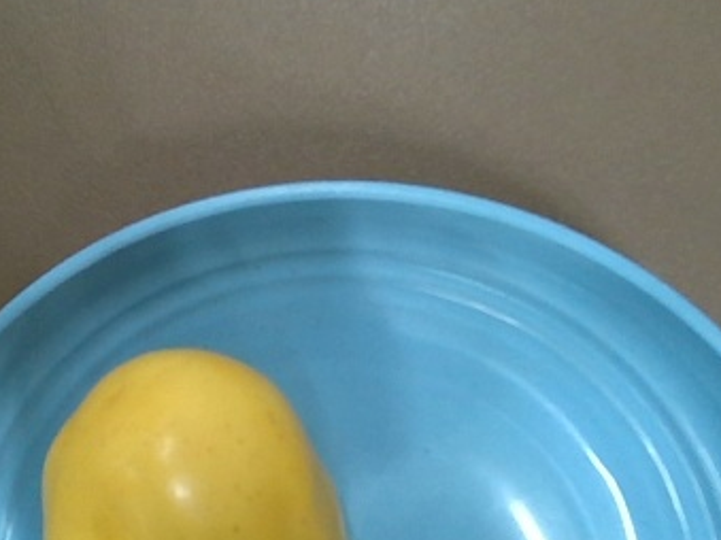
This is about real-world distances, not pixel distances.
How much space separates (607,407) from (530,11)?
0.264 feet

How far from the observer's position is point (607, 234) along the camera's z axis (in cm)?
18.0

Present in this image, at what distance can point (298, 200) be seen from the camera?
15.1cm

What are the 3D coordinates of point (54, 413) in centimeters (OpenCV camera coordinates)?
(-6.3, 3.0, 16.3)

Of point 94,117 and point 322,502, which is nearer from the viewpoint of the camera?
point 322,502

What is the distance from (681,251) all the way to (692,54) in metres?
0.04

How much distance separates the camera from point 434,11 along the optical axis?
0.17 metres

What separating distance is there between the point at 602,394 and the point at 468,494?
3.4 cm

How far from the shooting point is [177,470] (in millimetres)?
125

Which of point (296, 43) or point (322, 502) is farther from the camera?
point (296, 43)

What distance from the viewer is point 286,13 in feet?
0.56

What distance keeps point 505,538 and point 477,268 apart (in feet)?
0.20

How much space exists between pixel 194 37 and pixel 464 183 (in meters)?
0.06

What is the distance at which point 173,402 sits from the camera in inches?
5.10

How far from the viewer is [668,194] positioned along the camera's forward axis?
7.06 inches

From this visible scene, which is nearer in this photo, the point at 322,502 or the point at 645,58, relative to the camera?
the point at 322,502

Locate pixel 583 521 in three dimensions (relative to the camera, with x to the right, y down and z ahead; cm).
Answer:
(4.6, 5.3, 17.8)

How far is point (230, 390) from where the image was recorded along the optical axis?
132 mm

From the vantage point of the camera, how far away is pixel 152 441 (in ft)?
0.42

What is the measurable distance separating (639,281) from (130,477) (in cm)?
9.5

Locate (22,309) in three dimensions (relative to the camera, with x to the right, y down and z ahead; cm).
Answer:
(-6.4, 0.7, 14.8)
